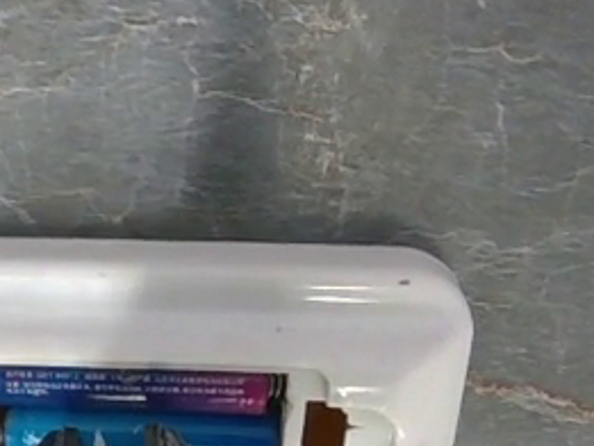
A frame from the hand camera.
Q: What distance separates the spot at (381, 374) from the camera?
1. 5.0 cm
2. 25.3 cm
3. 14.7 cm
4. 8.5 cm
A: 3
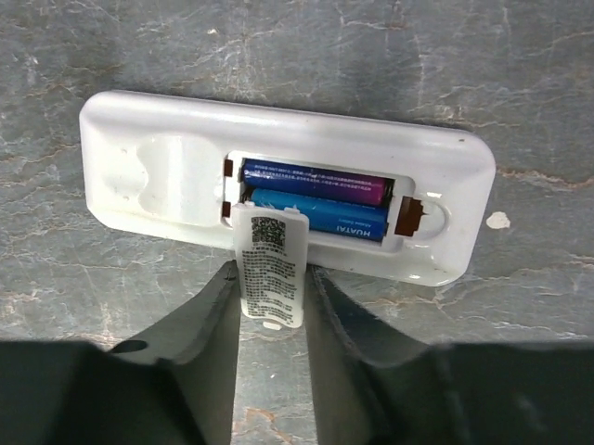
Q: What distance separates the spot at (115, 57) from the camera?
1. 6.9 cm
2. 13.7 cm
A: 2
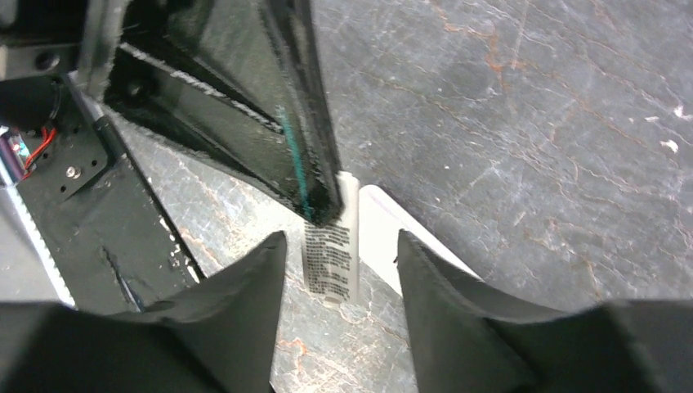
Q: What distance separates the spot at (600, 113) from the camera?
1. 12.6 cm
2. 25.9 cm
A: 2
